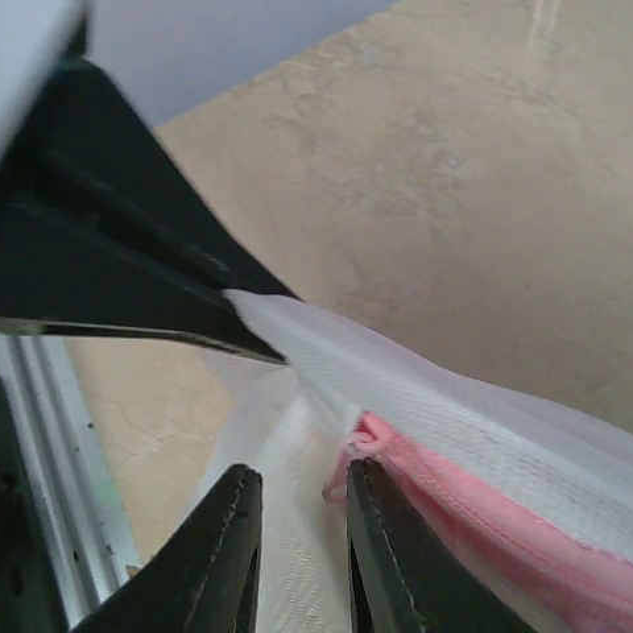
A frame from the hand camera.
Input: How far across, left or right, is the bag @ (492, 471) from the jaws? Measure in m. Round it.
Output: Best guess: 0.03 m right.
